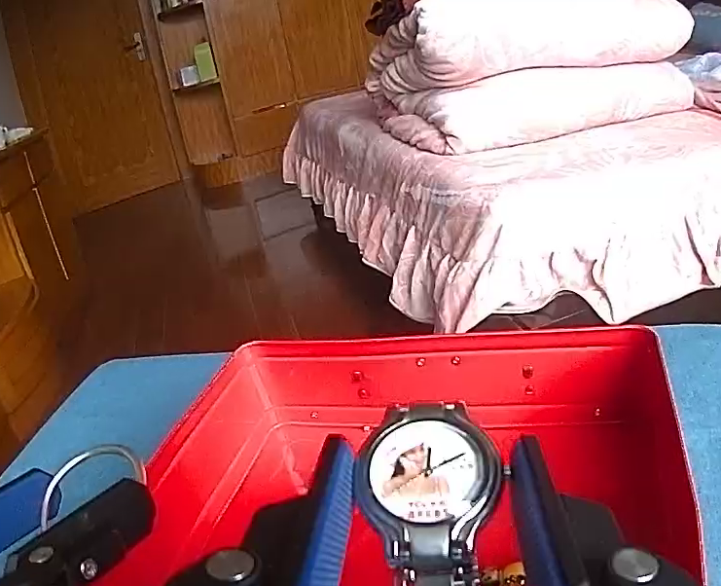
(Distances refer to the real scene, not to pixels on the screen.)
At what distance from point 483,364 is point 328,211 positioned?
61.25 inches

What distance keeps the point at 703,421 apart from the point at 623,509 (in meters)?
0.089

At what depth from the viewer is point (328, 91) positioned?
340.0 cm

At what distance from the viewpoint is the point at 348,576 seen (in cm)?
27.9

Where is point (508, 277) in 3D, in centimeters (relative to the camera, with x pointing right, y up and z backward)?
(23.4, 2.5, -93.1)

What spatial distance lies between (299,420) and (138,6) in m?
3.805

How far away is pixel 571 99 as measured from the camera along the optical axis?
3.619 feet

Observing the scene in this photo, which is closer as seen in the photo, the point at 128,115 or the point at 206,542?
the point at 206,542

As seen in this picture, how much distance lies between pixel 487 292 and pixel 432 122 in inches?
16.37

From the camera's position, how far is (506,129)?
1.095 metres

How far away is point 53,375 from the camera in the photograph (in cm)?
165.3

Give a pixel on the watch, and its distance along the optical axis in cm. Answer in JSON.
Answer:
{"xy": [429, 475], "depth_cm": 11.6}

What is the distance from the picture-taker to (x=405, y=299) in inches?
46.52

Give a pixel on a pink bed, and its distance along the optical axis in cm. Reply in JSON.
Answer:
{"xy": [627, 178], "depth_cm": 95.0}

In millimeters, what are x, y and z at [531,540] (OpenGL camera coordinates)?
(27, -40, -87)

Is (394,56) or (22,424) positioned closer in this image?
(394,56)

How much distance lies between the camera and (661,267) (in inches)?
37.73

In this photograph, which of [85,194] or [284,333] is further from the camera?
[85,194]

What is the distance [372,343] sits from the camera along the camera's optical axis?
35.0 centimetres
